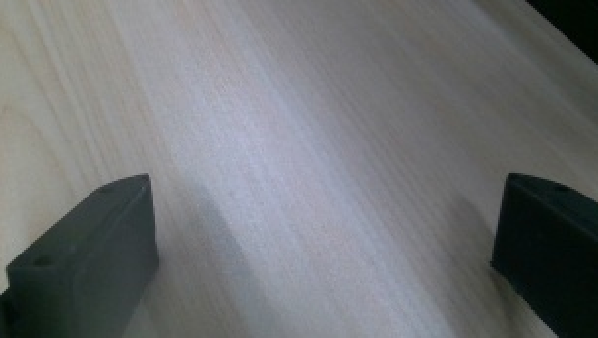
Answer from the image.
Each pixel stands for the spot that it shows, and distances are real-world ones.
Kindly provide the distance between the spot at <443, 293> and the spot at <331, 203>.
Somewhere around 3.4 centimetres.
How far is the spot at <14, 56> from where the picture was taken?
Somewhere near 13.5 centimetres.
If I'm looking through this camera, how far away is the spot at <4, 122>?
Its depth is about 12.2 centimetres.
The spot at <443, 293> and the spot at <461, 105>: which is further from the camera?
I'd go with the spot at <461, 105>.
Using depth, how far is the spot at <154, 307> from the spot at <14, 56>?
About 9.8 centimetres, straight-line.
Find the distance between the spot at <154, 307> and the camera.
The camera is 9.8 centimetres from the spot at <154, 307>.
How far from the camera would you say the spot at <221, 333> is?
Roughly 9.5 centimetres.
